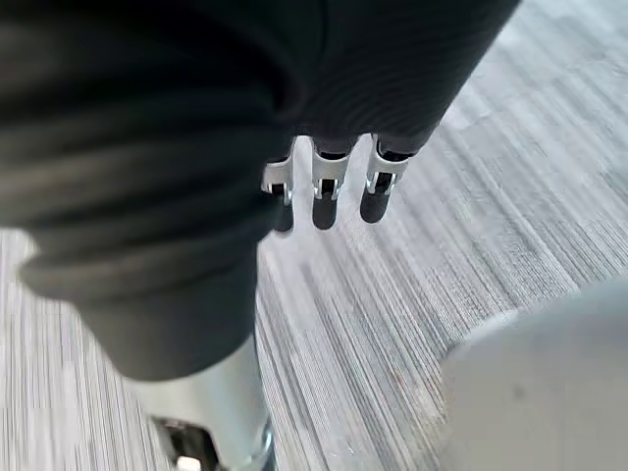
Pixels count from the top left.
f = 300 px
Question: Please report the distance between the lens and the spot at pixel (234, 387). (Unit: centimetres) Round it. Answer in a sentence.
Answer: In camera coordinates, the spot at pixel (234, 387) has a depth of 6 cm.

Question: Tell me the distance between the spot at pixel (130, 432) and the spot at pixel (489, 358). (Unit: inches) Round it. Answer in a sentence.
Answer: As the crow flies, the spot at pixel (130, 432) to the spot at pixel (489, 358) is 32 in.

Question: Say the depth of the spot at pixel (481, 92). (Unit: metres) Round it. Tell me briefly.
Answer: The spot at pixel (481, 92) sits 0.58 m from the camera.

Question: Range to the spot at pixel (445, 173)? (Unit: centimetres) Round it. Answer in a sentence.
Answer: The range from the camera to the spot at pixel (445, 173) is 57 cm.

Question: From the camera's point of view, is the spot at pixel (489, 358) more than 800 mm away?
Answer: no

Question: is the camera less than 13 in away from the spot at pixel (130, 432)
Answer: no

